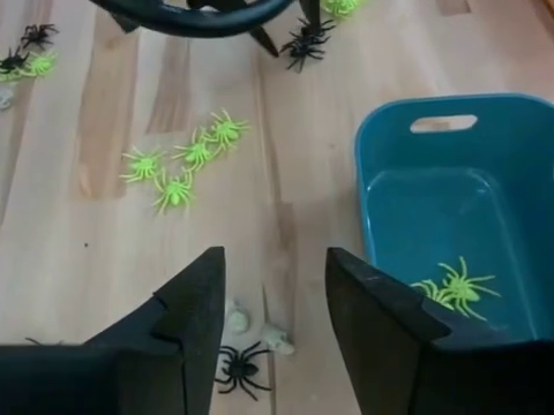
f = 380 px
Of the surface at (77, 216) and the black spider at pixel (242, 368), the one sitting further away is the surface at (77, 216).
